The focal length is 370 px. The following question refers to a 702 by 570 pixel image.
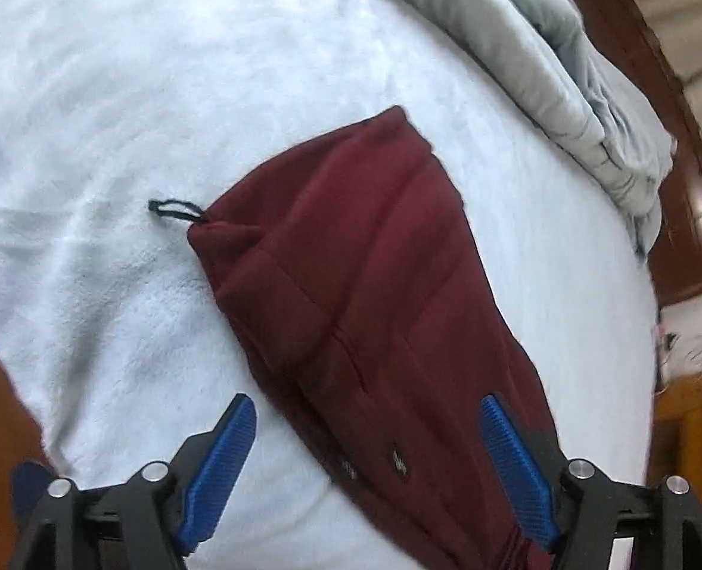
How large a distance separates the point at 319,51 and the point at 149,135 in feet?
0.499

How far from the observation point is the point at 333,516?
157 millimetres

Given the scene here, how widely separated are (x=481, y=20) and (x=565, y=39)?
48.2cm

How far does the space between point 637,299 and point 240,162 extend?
1423 mm

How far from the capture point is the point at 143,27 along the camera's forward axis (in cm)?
13.5

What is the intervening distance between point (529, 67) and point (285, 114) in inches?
21.15

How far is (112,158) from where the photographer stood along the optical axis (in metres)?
0.125

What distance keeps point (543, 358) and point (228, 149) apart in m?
0.374

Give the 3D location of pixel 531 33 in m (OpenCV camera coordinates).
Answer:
(0.331, -0.478, 0.508)

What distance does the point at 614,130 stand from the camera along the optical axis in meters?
0.757

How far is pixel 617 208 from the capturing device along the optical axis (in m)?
1.113

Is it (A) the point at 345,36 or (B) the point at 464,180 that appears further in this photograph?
(B) the point at 464,180

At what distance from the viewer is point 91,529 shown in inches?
1.87

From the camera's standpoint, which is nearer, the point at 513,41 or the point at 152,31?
the point at 152,31

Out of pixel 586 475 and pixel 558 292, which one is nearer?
pixel 586 475

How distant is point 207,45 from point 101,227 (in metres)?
0.121

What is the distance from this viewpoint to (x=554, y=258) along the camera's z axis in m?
0.483

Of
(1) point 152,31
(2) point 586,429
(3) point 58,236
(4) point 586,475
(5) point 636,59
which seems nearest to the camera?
(4) point 586,475

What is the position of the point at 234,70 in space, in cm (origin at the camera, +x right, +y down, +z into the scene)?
(-6.8, -12.4, 17.8)

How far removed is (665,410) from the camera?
1.607 metres

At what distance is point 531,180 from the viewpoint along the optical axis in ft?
1.642

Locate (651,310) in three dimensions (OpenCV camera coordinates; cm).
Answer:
(139.8, 9.9, 129.0)

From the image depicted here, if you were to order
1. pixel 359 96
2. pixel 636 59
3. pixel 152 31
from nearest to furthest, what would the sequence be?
pixel 152 31, pixel 359 96, pixel 636 59
